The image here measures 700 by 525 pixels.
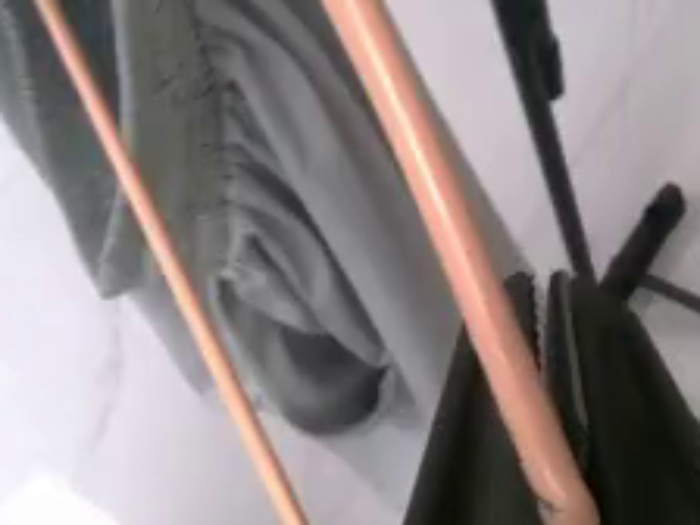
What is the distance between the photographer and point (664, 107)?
1342 mm

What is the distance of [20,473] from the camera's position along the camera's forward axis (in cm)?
142.9

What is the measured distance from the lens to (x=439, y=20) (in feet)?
4.989

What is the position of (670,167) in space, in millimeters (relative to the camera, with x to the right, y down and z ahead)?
(420, -126, 1301)

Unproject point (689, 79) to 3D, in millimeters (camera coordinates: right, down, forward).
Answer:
(460, -249, 1350)

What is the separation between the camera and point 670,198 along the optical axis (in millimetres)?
1248

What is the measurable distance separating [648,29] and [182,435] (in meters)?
0.852

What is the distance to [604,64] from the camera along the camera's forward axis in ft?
4.579

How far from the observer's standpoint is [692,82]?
1.346 metres

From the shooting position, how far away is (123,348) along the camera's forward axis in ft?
4.837

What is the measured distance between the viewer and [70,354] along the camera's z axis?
58.83 inches

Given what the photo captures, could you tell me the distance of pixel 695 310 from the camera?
47.44 inches

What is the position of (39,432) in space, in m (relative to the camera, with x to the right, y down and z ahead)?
(-0.432, 0.239, 1.450)
